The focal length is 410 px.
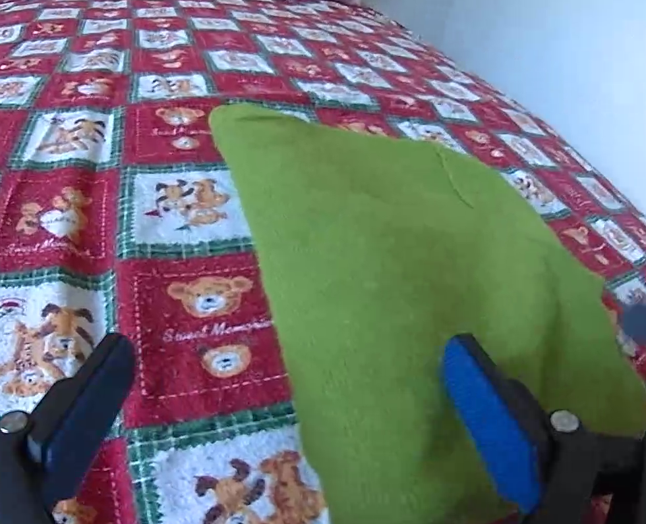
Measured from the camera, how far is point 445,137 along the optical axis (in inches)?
17.63

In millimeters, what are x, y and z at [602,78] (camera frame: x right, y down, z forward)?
(1109, -667, 1170)

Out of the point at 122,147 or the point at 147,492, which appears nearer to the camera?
the point at 147,492

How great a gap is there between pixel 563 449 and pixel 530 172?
46.8cm

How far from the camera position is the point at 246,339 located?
7.44 inches

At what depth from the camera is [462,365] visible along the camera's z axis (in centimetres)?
10.6

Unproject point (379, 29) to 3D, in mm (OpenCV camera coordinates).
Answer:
(151, -566, 872)

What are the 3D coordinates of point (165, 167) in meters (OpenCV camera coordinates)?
(-0.112, -0.067, 0.267)

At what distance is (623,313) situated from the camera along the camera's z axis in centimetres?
27.3

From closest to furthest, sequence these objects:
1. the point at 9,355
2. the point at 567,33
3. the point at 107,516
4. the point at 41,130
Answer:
1. the point at 107,516
2. the point at 9,355
3. the point at 41,130
4. the point at 567,33

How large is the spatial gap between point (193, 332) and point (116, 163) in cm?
15.5

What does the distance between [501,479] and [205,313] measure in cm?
15.6

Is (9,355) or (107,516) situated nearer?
(107,516)

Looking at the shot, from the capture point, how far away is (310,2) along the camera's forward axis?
3.161 ft

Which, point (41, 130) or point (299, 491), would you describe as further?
point (41, 130)

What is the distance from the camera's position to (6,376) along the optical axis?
0.134m

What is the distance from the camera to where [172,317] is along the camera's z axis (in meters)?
0.185

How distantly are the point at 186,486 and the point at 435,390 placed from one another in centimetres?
9.8

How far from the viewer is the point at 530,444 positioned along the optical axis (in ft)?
0.218

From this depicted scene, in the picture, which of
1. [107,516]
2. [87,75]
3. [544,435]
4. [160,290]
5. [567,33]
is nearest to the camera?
[544,435]

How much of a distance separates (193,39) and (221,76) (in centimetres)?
15.0

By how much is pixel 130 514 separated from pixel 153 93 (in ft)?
1.186

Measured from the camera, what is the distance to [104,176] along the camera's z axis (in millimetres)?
246
